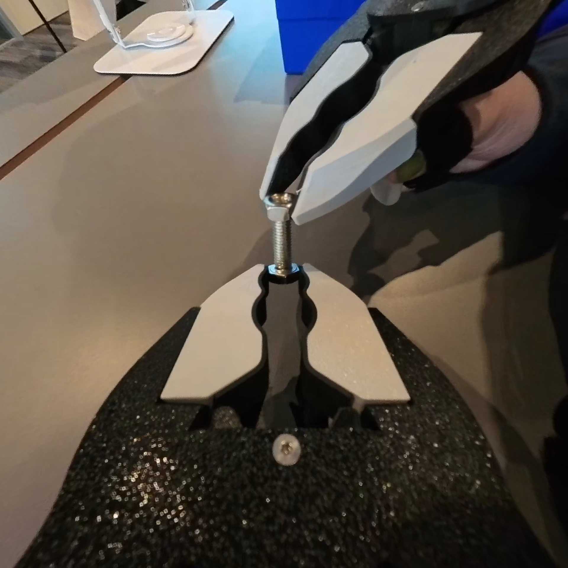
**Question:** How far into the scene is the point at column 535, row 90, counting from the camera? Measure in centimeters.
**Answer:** 13.3 cm.

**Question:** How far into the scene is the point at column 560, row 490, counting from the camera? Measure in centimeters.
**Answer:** 11.4 cm.

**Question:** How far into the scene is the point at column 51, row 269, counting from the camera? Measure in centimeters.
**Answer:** 19.8 cm.

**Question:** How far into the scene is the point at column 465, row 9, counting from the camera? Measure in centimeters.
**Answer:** 9.3 cm.

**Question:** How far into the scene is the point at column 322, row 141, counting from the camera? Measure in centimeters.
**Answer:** 12.1 cm.

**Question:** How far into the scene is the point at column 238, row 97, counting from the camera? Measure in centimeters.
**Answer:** 30.0 cm.

